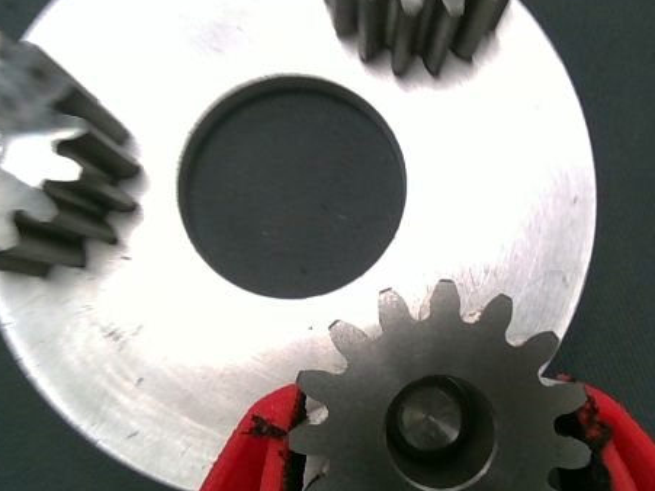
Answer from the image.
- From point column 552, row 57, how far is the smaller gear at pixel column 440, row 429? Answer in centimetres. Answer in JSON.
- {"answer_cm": 9}
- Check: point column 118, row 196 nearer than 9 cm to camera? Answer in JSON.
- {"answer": false}
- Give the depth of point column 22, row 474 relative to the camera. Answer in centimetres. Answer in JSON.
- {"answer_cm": 13}
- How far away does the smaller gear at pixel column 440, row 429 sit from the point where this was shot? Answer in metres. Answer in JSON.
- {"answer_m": 0.08}
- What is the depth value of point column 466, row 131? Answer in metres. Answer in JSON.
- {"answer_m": 0.13}
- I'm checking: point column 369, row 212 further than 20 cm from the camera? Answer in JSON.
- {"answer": false}
